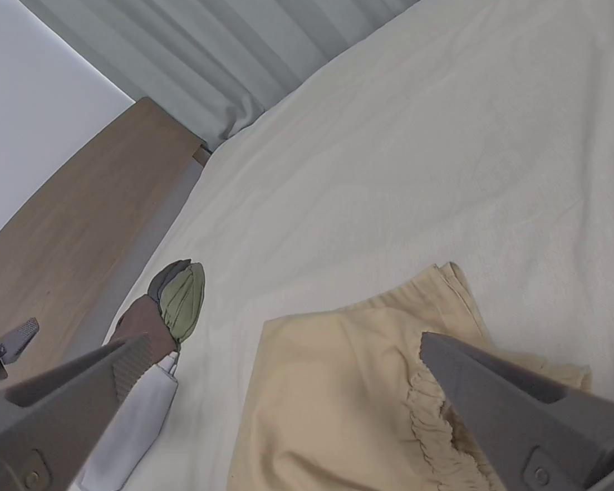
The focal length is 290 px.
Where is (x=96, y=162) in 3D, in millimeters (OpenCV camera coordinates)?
(-841, -302, 945)

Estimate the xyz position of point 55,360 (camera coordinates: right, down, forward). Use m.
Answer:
(-0.752, 0.389, 0.684)

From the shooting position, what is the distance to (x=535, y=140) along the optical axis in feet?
0.733

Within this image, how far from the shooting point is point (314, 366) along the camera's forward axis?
0.234m

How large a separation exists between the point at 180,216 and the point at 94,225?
0.328 meters

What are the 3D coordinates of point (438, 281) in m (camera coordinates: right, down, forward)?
(0.099, 0.029, 0.211)

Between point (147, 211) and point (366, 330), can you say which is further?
point (147, 211)

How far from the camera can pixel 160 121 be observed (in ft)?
3.942

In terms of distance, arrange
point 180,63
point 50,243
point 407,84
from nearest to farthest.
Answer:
point 407,84 → point 50,243 → point 180,63

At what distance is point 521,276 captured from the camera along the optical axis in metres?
0.184

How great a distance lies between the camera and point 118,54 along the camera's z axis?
97.0cm

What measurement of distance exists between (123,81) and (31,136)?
0.517m

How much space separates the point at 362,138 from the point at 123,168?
1037 mm

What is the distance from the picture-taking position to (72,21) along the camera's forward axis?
0.814 m

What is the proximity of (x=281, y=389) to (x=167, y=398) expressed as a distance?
10.92 inches

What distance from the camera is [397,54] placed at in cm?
57.5

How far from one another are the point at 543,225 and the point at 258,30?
113.7 centimetres

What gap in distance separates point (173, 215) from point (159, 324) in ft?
2.550

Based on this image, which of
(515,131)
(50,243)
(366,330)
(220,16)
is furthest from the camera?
(220,16)

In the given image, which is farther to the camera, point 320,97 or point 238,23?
point 238,23

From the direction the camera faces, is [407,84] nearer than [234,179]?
Yes

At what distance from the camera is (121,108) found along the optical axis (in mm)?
1138

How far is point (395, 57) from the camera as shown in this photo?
57.2 centimetres
